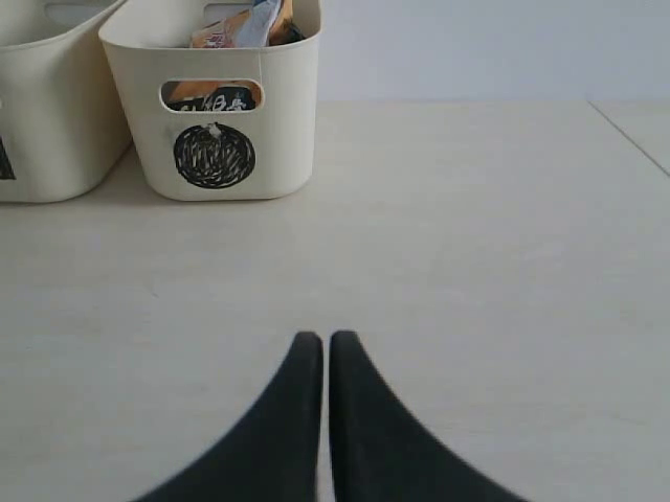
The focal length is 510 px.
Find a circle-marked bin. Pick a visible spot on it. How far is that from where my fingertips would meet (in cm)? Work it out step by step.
Where the fingertips would meet: pixel (331, 366), depth ≈ 12.0 cm
Circle-marked bin: pixel (252, 154), depth ≈ 44.2 cm
Ahead = object depth - fingertip depth = 44.2 - 12.0 = 32.2 cm
Right of the fingertips ≈ -6.9 cm
Down from the fingertips ≈ -9.6 cm
Total distance = √(ahead² + right² + down²) = √(32.2² + (-6.9)² + (-9.6)²) = 34.3 cm
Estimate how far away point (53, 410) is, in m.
0.300
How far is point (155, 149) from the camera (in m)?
0.438
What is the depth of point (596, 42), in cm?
62.8
